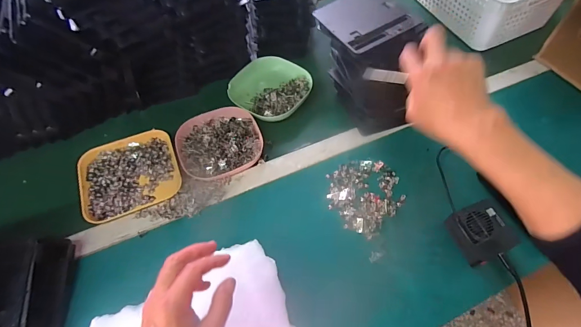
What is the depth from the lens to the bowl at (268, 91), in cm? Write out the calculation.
Edges: (239, 71), (298, 108)
True span across the view ≈ 13.6 cm
Span in the image = √((298 - 239)² + (108 - 71)²) = 70 px
Focal length ≈ 310 px
Depth = focal length · true span / span in the image = 310 · 13.6 / 70 = 60.2 cm
